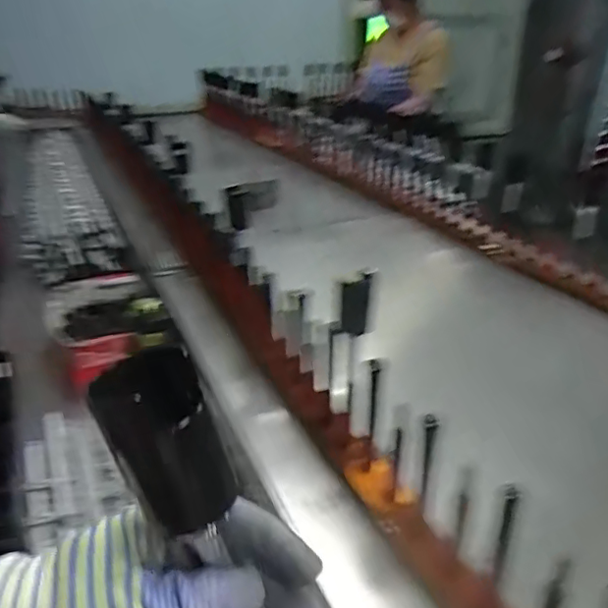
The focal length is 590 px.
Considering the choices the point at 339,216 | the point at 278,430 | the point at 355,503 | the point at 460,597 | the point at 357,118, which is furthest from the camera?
the point at 357,118

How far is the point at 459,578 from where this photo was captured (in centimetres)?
54.2

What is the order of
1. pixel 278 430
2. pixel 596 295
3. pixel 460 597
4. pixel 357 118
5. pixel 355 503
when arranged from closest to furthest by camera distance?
pixel 460 597
pixel 355 503
pixel 278 430
pixel 596 295
pixel 357 118

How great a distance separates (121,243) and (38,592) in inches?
63.44

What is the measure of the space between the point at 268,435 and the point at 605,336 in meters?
0.715

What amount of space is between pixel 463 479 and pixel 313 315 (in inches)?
12.33

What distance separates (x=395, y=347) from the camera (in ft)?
4.666

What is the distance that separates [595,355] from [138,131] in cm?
170.9

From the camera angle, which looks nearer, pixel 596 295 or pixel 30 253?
pixel 596 295

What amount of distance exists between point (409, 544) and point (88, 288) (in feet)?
3.536

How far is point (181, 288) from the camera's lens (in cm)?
125.4

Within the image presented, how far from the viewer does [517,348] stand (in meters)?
1.259

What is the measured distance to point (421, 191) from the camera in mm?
1784

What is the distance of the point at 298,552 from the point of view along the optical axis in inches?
10.10

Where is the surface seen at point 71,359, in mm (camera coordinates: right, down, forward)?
(-486, 115, 1231)

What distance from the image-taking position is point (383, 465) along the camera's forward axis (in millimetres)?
683

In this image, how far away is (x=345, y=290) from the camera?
62.7 centimetres

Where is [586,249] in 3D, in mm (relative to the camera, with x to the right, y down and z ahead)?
(571, -109, 1197)

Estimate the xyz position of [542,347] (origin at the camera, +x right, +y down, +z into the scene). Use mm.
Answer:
(493, 89, 1224)

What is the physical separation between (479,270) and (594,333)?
0.319 meters

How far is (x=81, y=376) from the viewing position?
1254 mm

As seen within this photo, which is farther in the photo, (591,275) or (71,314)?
(71,314)

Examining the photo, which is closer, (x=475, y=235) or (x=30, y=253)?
(x=475, y=235)
